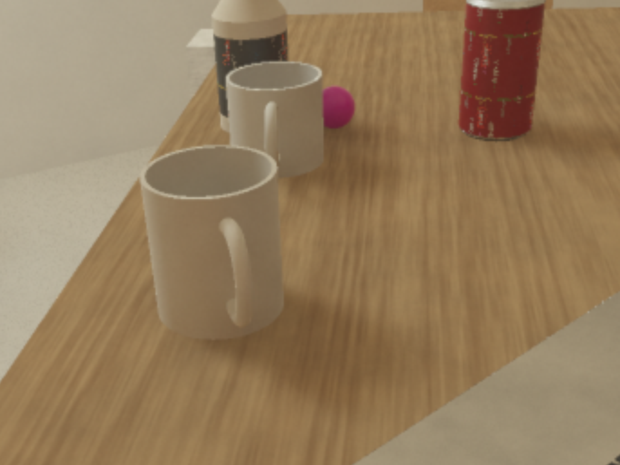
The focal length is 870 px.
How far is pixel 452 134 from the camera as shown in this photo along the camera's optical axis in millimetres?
825

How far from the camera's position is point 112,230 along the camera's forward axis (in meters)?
0.668

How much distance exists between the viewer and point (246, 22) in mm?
795

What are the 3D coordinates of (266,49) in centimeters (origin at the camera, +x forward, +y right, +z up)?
(81.0, -4.0, 16.6)

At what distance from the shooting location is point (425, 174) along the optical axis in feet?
2.441

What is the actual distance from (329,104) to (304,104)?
10.0 centimetres

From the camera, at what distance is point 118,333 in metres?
0.537

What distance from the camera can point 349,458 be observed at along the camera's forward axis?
0.429m

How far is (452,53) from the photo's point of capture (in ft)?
3.490

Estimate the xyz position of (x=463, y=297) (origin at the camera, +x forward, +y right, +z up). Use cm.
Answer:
(56.5, 9.9, -4.2)

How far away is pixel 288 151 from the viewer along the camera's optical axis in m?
0.739
